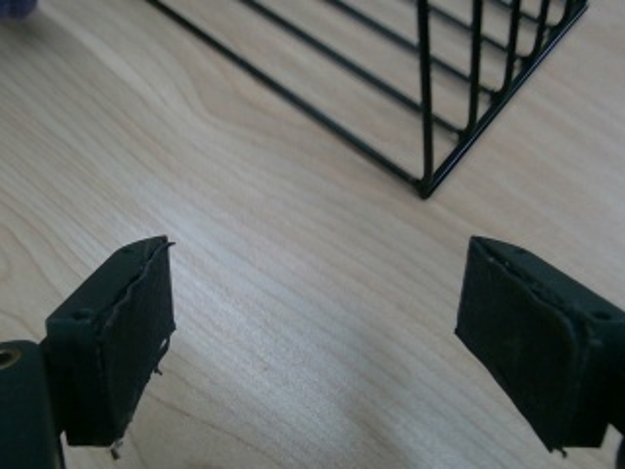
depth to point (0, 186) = 13.9 centimetres
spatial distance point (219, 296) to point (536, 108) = 15.8 centimetres
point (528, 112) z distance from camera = 19.0 centimetres
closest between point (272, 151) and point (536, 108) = Point (272, 151)
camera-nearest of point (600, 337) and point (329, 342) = Point (600, 337)
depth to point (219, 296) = 13.3 centimetres
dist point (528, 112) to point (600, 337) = 15.2 centimetres
